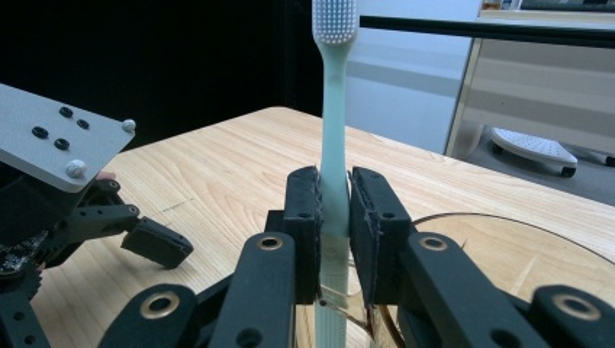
Work out how far the toothbrush @ [334, 123] is from the camera's viewpoint. Answer in a sentence. I'd say 0.106 m.
Work out how far the spot at [485, 64] is from the camera's viewpoint. Answer in a sentence. I'd say 1.218 m.
Work out how far the spot at [119, 73] is from the camera's viewpoint. Answer in a sentence. I'd say 1.105 m.
Work out how far the spot at [534, 51] is from the camera's viewpoint. Answer in a sentence. I'd say 1.115 m.
Work out how far the spot at [254, 218] is from the camera's viewpoint. Answer in a sentence. I'd say 0.276 m.
Work out how far the spot at [47, 183] is from the camera's viewpoint. Answer in a sentence. I'd say 0.112 m.
Camera-to-spot at [45, 161] range? Tell me briefly. 0.103 m.
